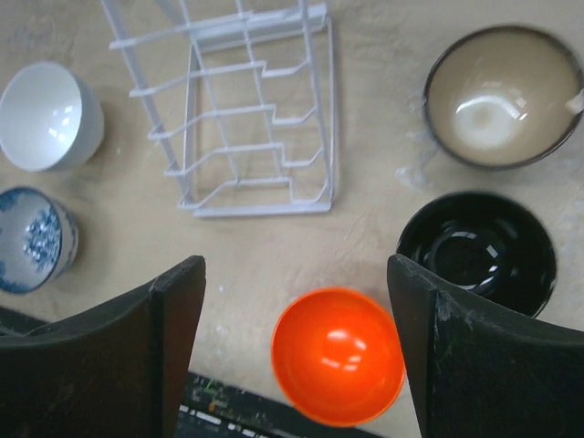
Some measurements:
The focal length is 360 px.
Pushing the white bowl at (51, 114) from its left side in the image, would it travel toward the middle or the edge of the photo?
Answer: the middle
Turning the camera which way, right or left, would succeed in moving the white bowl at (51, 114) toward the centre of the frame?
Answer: left
